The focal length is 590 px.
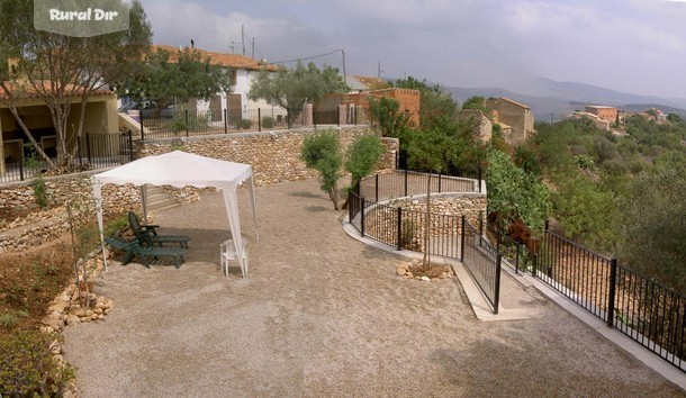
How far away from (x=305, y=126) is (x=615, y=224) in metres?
17.1

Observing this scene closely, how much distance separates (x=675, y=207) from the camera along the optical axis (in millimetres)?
10000

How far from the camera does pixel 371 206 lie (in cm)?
1733

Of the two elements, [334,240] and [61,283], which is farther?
[334,240]

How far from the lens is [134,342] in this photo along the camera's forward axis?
8469mm

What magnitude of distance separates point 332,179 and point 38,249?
8828mm

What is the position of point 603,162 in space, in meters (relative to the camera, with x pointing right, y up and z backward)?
(26.40, 3.71, -60.22)

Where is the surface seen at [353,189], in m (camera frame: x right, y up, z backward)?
(0.35, 0.31, -19.33)

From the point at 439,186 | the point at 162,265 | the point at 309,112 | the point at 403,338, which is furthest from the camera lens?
the point at 309,112

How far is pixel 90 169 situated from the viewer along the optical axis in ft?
58.4

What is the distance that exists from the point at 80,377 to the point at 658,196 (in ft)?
37.2

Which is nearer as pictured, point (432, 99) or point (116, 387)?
point (116, 387)

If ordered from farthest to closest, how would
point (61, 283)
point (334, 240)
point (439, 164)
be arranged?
point (439, 164)
point (334, 240)
point (61, 283)

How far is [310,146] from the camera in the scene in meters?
20.4

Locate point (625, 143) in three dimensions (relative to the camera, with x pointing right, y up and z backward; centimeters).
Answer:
(3589, 706, -7538)

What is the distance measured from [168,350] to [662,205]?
8.82m

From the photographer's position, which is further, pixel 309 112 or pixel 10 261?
pixel 309 112

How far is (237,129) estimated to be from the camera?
25062mm

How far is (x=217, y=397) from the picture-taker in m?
7.00

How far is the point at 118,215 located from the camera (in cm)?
1653

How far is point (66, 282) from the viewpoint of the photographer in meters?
10.4

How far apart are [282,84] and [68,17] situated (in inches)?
781

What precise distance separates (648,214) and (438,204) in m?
10.2
